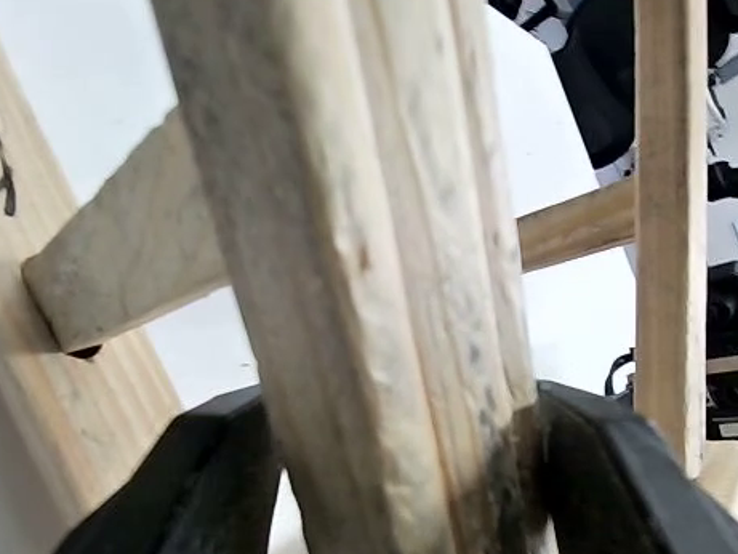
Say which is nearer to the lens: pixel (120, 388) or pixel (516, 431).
pixel (516, 431)
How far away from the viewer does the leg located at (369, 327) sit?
about 5.7 centimeters
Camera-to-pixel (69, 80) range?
about 21.9 centimeters
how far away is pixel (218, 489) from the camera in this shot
about 6.5 centimeters
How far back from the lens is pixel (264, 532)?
about 7.7 centimeters
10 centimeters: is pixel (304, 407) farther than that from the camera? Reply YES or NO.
NO
